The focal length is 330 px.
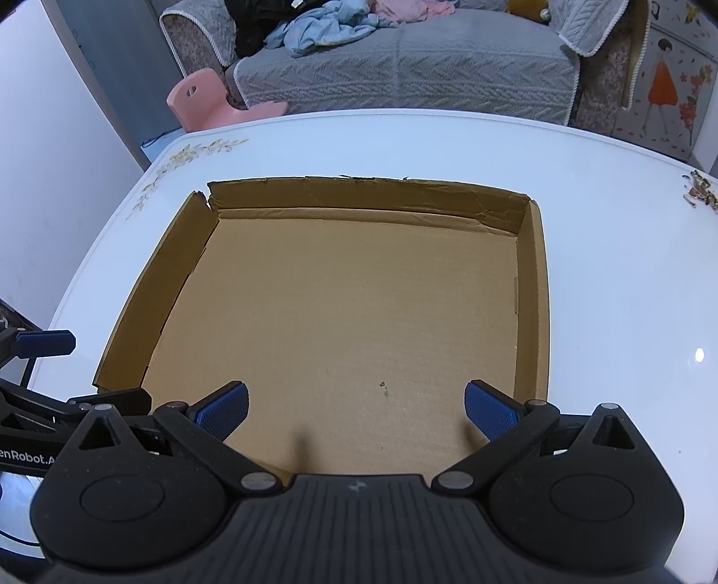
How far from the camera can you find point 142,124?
117.8 centimetres

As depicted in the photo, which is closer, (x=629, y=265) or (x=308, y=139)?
(x=629, y=265)

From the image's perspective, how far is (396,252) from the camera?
0.266 meters

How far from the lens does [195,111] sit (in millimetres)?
814

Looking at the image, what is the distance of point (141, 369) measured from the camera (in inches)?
9.82

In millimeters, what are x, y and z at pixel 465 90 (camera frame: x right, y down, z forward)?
(303, -609, 755)

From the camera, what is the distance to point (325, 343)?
0.241 metres

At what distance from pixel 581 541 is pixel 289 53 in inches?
47.10

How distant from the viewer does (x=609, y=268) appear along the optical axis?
0.229 metres

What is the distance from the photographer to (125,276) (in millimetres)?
333

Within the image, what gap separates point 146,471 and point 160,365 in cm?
24.2

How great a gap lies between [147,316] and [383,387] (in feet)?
0.697

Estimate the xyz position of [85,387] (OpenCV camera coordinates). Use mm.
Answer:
(-298, 85, 271)

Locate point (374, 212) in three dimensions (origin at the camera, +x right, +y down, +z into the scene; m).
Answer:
(0.016, -0.084, 0.283)

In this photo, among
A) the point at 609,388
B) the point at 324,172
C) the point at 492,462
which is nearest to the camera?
the point at 492,462

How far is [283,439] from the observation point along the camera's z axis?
0.213 m

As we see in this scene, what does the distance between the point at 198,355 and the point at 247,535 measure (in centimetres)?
24.2

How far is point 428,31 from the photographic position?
0.715 m

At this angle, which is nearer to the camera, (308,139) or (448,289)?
(448,289)

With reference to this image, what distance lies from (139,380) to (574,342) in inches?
14.01

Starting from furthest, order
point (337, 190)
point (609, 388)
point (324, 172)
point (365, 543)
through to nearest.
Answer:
point (324, 172)
point (337, 190)
point (609, 388)
point (365, 543)

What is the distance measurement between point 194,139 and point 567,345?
1.984 ft

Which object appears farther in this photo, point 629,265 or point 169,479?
point 629,265
